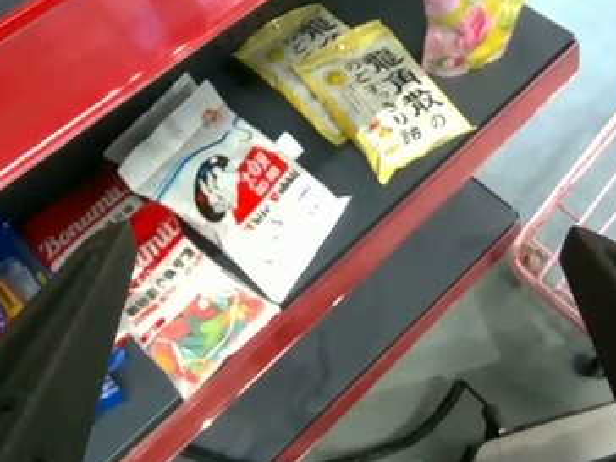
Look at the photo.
What's the z-distance of pixel (489,161) from the camera?
1: 453 cm 2: 225 cm 3: 112 cm
3
Distance from camera: which is greater, pixel (447,220) or pixel (540,122)?
1: pixel (540,122) 2: pixel (447,220)
1
Give an estimate of the distance between pixel (447,220) and pixel (464,251).
1: 4 cm 2: 1 cm 3: 6 cm 4: 2 cm
3
the camera and pixel (464,251) less than 62 cm apart?
1: Yes 2: No
2
Pick the nearer of pixel (535,224) and pixel (391,122).
1: pixel (535,224) 2: pixel (391,122)
2
If you measured straight from pixel (540,122) to pixel (215,320) with a ruler, what would you get?
1: 288 cm 2: 50 cm 3: 161 cm 4: 90 cm
4
In this image, is pixel (215,320) over 20 cm away from the camera?
1: Yes 2: No
1
